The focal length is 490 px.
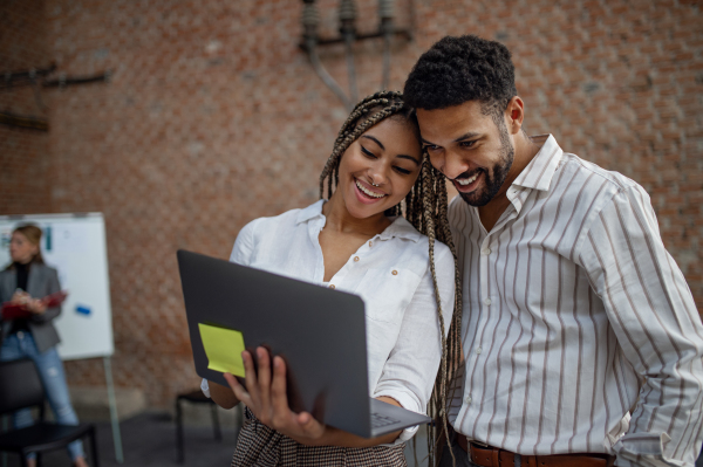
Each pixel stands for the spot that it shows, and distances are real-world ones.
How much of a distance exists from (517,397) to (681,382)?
1.13 feet

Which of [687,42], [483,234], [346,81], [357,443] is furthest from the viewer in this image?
[346,81]

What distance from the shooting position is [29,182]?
5.00m

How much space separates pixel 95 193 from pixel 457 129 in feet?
15.3

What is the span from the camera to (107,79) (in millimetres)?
4781

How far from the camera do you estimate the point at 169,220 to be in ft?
15.2

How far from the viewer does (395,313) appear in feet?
4.06

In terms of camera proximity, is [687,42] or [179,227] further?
[179,227]

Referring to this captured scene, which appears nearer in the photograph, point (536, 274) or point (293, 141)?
point (536, 274)

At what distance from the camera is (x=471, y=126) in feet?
3.88

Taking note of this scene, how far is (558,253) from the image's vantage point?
3.81ft

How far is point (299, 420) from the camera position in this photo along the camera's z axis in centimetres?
92

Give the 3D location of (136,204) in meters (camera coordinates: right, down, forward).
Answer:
(-2.08, -0.28, 4.75)

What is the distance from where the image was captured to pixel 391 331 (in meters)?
1.23

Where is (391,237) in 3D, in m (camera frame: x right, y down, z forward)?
(0.12, 0.01, 1.42)

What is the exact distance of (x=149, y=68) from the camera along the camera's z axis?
182 inches

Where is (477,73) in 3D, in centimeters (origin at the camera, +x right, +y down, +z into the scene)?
(31, -39, 119)

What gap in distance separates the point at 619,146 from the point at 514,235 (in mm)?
2770

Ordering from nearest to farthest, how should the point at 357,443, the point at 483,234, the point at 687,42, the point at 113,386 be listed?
the point at 357,443, the point at 483,234, the point at 687,42, the point at 113,386

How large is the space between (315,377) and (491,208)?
0.74 m

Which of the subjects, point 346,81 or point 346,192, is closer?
point 346,192

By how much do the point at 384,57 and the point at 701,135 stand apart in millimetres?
2342

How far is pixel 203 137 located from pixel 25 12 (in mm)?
2393
